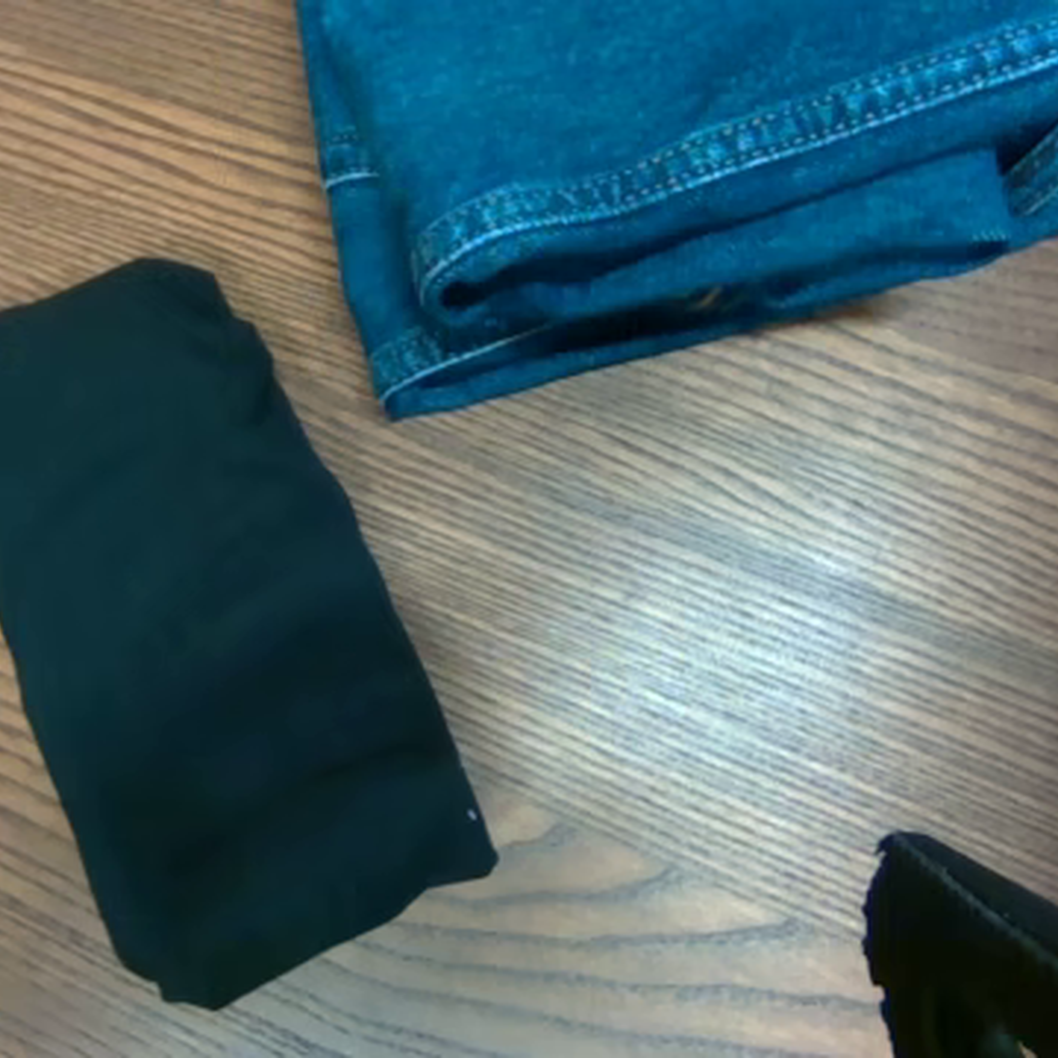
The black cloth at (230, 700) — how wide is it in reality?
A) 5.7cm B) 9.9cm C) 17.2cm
B)
